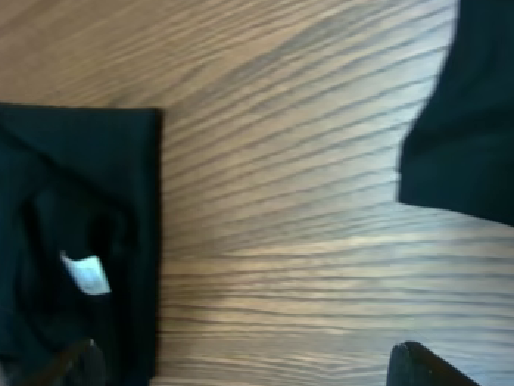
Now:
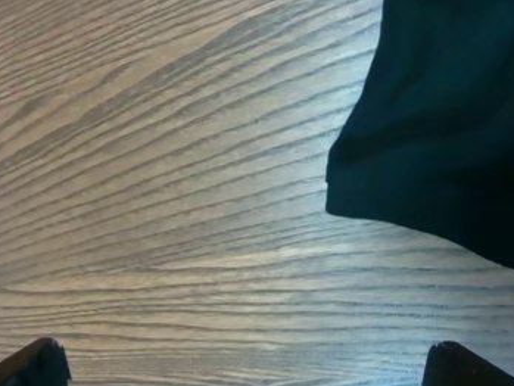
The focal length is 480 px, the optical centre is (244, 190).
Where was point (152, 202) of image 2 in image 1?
[226, 192]
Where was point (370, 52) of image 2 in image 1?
[442, 48]
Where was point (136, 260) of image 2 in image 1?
[209, 246]
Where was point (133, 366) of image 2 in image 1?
[202, 347]
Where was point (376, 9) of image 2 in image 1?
[449, 8]
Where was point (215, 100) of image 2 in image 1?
[289, 96]
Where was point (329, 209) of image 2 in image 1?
[398, 199]
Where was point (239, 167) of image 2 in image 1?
[310, 159]
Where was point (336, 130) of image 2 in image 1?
[406, 123]
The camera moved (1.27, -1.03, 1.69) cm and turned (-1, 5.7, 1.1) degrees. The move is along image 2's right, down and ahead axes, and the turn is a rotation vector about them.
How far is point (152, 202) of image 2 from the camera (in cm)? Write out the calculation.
In image 1: (226, 192)
Lens distortion: small
Without the rotation = (226, 192) rotated by (1, -5.7, -1.1) degrees = (178, 184)
Shift in x = 178 - 152 = 26 px
Pixels from centre = 178 - 244 = -66 px
Depth = (focal length · move right - pixels from centre · move ahead) / shift = (480 · 1.27 - (-66) · 1.69) / 26 = (609.6 - (-111.54)) / 26 = 721.14 / 26 = 27.7 cm
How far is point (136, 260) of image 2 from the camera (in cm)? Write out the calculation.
In image 1: (209, 246)
Lens distortion: small
Without the rotation = (209, 246) rotated by (1, -5.7, -1.1) degrees = (162, 239)
Shift in x = 162 - 136 = 26 px
Pixels from centre = 162 - 244 = -82 px
Depth = (focal length · move right - pixels from centre · move ahead) / shift = (480 · 1.27 - (-82) · 1.69) / 26 = (609.6 - (-138.58)) / 26 = 748.18 / 26 = 28.8 cm
